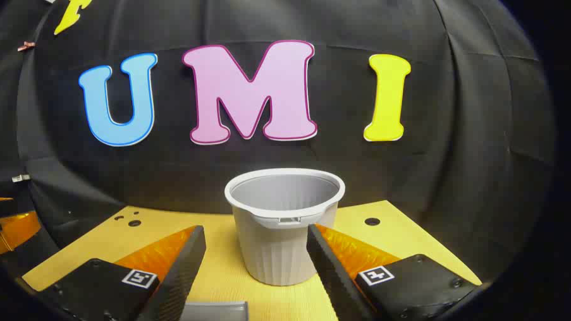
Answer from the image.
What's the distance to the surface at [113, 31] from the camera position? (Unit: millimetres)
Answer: 344
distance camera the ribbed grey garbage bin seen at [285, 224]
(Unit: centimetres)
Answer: 26.8
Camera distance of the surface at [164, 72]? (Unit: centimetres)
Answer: 45.6
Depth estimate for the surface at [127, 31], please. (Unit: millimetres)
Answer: 366
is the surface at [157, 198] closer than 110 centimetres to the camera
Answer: Yes
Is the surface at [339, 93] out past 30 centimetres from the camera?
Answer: Yes
